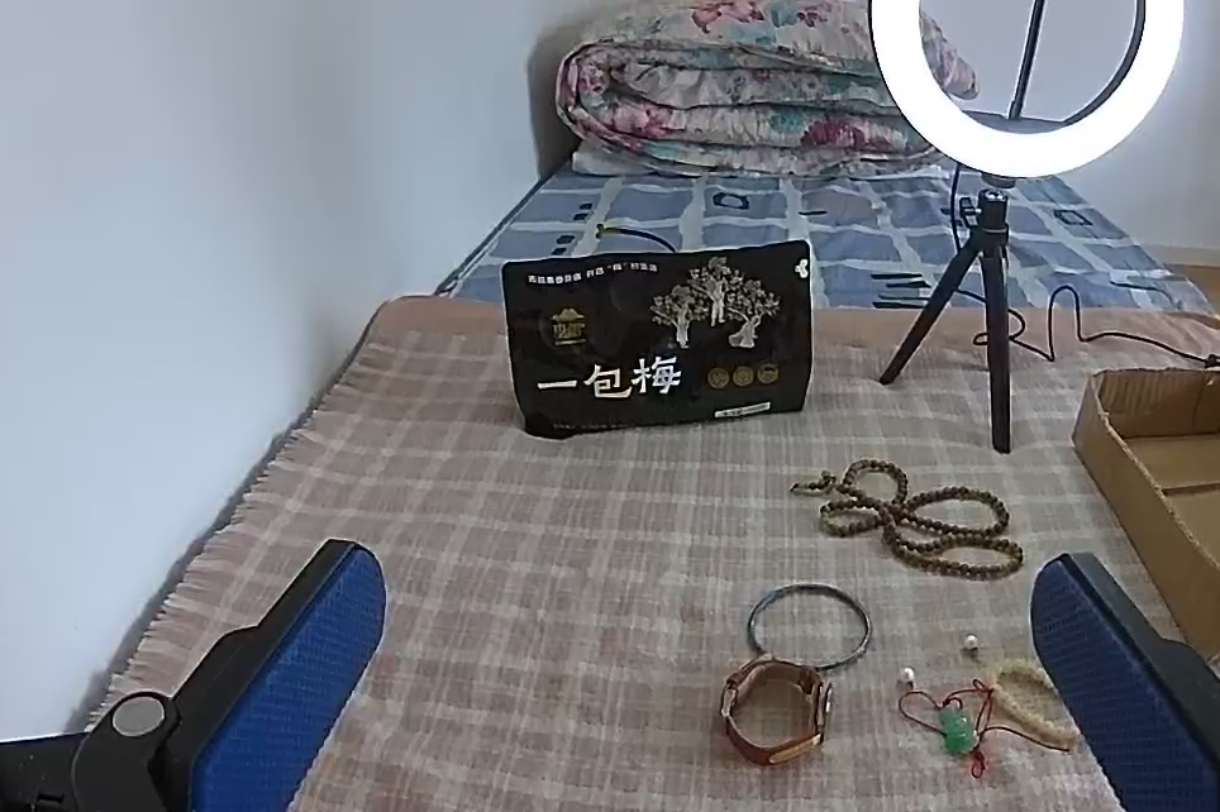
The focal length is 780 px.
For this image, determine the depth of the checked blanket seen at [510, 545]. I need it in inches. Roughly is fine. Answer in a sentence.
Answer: The estimated depth of the checked blanket seen at [510, 545] from the camera is 19 in.
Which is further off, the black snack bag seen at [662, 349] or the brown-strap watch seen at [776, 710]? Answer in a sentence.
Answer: Depth comparison of the black snack bag seen at [662, 349] and the brown-strap watch seen at [776, 710]: the farther is the black snack bag.
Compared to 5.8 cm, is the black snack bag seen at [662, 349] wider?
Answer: yes
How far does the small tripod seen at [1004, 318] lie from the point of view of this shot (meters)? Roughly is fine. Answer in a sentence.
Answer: In camera coordinates, the small tripod seen at [1004, 318] has a depth of 0.60 m.
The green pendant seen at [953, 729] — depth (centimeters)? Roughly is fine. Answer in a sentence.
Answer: The green pendant seen at [953, 729] sits 35 cm from the camera.
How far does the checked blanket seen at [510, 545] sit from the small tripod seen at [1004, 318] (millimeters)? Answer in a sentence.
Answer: Measured point to point, the small tripod seen at [1004, 318] and the checked blanket seen at [510, 545] are 413 mm apart.
